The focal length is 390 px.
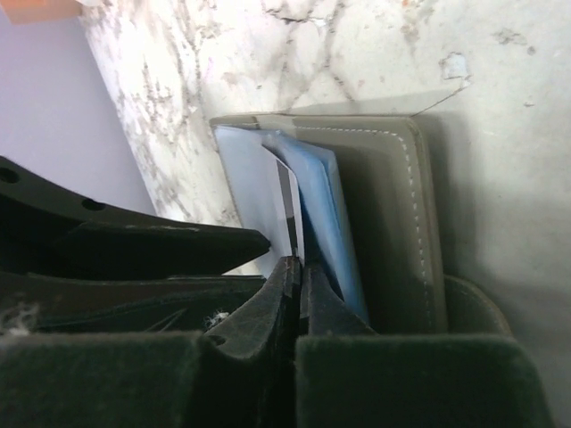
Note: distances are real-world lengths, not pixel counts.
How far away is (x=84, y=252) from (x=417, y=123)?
0.500ft

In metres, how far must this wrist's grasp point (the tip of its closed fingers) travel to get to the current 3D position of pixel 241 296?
0.031

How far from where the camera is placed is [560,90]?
6.0 cm

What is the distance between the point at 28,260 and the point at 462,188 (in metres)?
0.171

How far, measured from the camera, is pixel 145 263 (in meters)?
0.186

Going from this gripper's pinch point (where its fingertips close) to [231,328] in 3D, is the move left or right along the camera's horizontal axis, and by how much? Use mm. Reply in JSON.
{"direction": "left", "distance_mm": 19}

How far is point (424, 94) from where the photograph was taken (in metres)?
0.086

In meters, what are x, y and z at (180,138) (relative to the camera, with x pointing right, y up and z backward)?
(-0.085, 0.061, -0.323)

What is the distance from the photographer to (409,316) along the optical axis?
0.354 feet

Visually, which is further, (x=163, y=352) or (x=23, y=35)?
(x=23, y=35)

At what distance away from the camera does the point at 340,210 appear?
0.109 metres

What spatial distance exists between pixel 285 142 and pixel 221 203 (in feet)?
0.527

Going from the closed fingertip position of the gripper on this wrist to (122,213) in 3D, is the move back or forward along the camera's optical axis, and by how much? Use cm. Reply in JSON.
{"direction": "forward", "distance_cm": 3.2}

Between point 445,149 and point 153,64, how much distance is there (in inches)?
11.18

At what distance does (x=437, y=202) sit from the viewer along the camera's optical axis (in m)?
0.094

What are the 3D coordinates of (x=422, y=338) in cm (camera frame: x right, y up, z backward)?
(1.2, -1.1, -3.3)

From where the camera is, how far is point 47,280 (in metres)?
0.142

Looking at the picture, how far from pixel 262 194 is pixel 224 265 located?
0.044 metres

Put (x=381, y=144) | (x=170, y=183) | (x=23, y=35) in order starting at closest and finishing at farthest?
1. (x=381, y=144)
2. (x=170, y=183)
3. (x=23, y=35)

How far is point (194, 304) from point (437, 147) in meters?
0.112

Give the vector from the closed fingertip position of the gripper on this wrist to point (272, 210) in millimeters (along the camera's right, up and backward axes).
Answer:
(-13, 21, -18)

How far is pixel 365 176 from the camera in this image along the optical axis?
10.5 centimetres

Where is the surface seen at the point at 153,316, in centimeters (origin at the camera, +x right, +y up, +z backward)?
(-5.0, -3.9, -15.3)

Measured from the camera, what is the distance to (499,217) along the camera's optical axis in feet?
0.260

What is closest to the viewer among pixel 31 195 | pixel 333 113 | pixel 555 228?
pixel 555 228

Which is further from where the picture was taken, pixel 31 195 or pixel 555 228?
pixel 31 195

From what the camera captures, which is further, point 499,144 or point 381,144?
point 381,144
